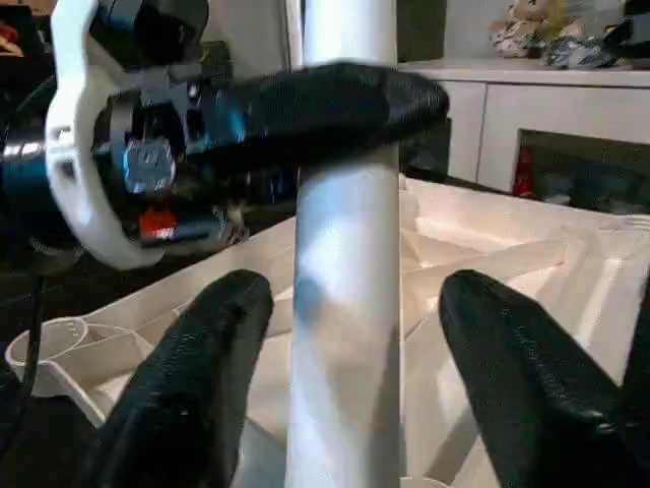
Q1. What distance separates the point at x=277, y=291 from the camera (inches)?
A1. Approximately 17.4 in

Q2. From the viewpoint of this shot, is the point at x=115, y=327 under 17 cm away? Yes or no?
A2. No

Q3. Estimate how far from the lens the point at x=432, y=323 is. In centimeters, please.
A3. Approximately 37.4 cm

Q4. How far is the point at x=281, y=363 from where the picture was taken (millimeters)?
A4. Approximately 324 mm

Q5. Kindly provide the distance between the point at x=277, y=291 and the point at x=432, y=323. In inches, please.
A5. Approximately 6.6 in

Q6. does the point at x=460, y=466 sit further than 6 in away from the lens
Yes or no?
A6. Yes

